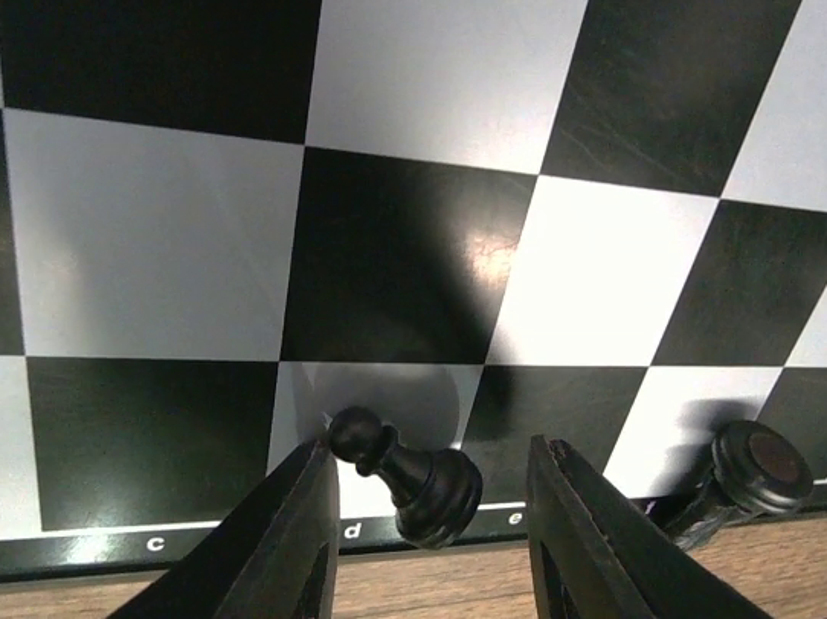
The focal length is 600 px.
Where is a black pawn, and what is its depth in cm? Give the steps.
Location: (435, 485)
Edge pixels: (346, 408), (465, 527)
Span in pixels = sqrt((465 - 346)^2 + (527 - 408)^2) = 168 px
Real span: about 2.7 cm
Distance from the camera = focal length * real span / span in pixels = 600 * 2.7 / 168 = 9.6 cm
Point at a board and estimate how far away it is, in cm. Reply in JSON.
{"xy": [493, 168], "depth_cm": 8.0}
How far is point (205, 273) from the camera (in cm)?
7.6
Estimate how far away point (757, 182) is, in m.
0.093
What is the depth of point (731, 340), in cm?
10.7
